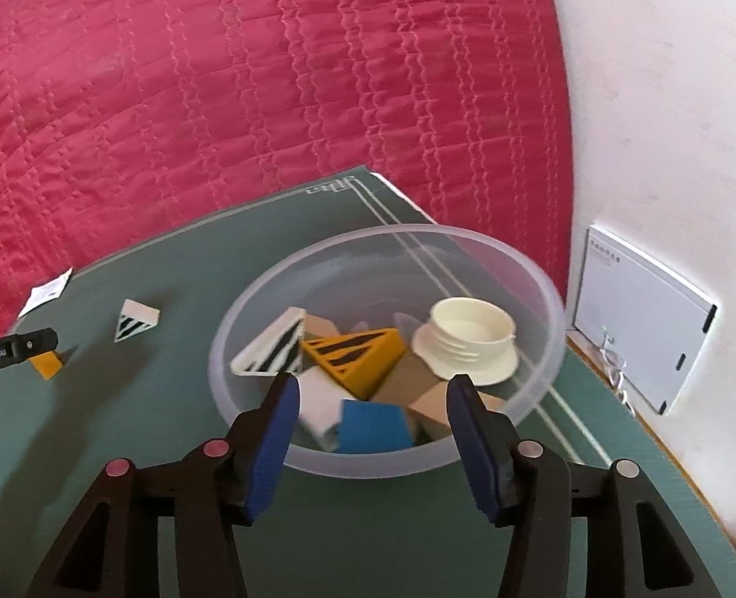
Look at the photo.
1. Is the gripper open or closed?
The gripper is open.
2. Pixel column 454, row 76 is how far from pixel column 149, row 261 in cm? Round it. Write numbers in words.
sixty-three centimetres
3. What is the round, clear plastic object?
A bowl
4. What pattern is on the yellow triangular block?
Black stripes
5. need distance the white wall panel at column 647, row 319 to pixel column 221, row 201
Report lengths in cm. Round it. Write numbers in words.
ninety-two centimetres
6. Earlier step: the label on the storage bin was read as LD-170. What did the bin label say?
The bin label said LD-170.
